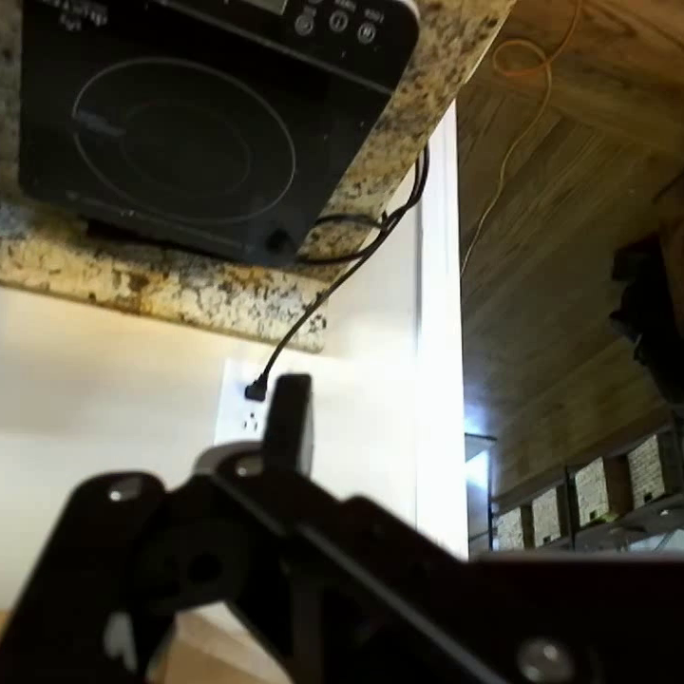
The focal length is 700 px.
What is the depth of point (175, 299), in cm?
85.3
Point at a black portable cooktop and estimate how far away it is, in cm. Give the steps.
Position in the image: (206, 101)
Edges: (21, 132), (369, 132)
Apparent size = 369 - 21 = 348 px
Actual size ~ 32.1 cm
Distance from the camera = focal length * actual size / apparent size = 700 * 32.1 / 348 = 64.6 cm
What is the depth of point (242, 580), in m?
0.12
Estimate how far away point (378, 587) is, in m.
0.08
